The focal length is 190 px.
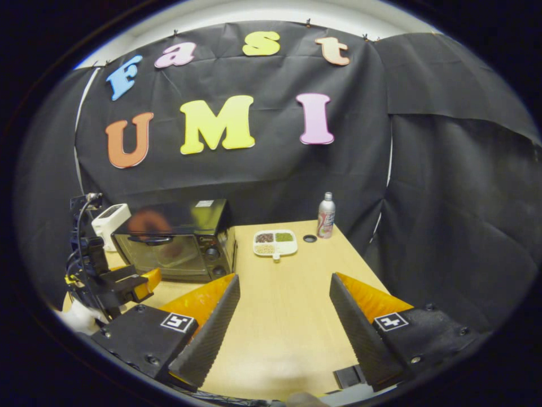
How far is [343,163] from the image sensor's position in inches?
30.63

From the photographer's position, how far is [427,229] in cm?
58.8

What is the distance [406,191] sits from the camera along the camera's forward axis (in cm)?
70.0

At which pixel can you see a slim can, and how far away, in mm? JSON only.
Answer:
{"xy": [326, 215], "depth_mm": 609}

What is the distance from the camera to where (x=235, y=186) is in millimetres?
758

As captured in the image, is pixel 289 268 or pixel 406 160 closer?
pixel 289 268

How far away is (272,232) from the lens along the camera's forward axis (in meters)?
0.69

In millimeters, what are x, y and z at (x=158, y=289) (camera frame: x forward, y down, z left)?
(406, 288, 347)

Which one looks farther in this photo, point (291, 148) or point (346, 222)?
point (346, 222)

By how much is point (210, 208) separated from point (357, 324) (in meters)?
0.49

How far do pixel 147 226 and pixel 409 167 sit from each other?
106.0 cm

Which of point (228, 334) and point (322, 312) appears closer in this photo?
point (228, 334)

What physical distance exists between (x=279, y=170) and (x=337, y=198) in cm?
32.2

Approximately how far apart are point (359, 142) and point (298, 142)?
31.3 cm

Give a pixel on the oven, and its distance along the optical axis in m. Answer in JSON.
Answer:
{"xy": [176, 240], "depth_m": 0.374}

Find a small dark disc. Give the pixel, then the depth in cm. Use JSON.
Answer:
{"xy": [310, 238], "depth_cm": 65.2}

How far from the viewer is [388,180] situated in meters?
0.83

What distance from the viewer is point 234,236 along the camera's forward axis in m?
0.58

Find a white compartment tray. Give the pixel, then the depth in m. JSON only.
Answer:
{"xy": [275, 242], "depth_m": 0.628}

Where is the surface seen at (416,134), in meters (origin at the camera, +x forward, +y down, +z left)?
(0.564, -0.368, -0.659)

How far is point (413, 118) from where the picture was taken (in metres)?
0.54
